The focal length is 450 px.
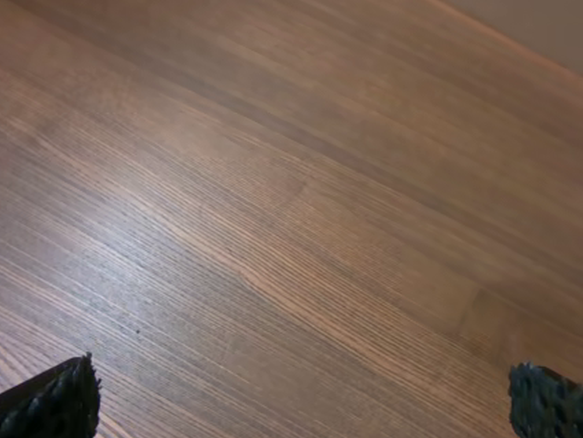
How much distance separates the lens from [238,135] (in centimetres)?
38.4

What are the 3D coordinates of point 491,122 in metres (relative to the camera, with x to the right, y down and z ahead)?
(0.191, -0.092, 0.415)

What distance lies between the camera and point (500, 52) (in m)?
0.454

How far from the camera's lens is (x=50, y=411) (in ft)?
0.265

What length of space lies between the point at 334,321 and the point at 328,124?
0.176 metres

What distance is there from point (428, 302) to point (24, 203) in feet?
1.033

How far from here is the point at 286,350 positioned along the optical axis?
0.312 meters

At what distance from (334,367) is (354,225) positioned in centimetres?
11.2

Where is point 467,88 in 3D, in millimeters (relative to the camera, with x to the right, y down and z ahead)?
(173, -128, 430)

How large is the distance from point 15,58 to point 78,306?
0.767 feet

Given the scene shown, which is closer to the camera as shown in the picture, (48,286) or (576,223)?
(48,286)

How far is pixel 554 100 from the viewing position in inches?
17.10

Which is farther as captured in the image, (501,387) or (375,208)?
(375,208)

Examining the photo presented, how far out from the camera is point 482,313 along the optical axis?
0.336 metres

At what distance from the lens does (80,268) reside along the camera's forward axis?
1.066ft

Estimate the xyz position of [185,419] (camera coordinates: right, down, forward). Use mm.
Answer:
(-68, 131, 290)

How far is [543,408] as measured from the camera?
0.085 meters

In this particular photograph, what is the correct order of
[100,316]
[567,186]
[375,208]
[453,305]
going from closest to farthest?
1. [100,316]
2. [453,305]
3. [375,208]
4. [567,186]

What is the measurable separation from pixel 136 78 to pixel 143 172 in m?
0.095

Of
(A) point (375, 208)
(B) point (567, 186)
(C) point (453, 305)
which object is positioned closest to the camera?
(C) point (453, 305)

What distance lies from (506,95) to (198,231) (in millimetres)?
325

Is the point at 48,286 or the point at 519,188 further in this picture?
the point at 519,188

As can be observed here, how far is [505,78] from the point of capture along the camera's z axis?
44.0 cm
